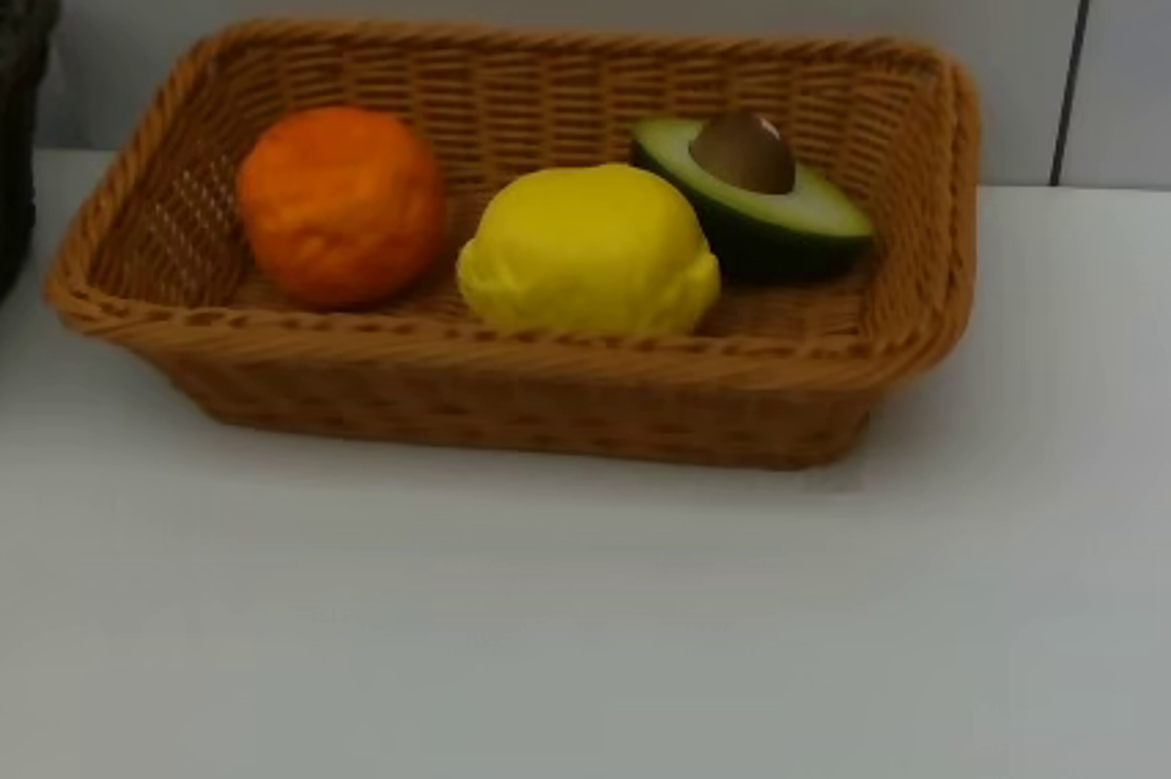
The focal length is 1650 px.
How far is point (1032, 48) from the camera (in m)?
0.624
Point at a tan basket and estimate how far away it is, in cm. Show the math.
Position in the image: (527, 401)
Edges: (66, 227), (978, 257)
Apparent size = √((978 − 66)² + (257 − 227)²) = 912 px
True size ≈ 29.8 cm
Depth = focal length × true size / apparent size = 1650 × 29.8 / 912 = 53.9 cm
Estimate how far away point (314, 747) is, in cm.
48.2
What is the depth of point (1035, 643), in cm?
49.6
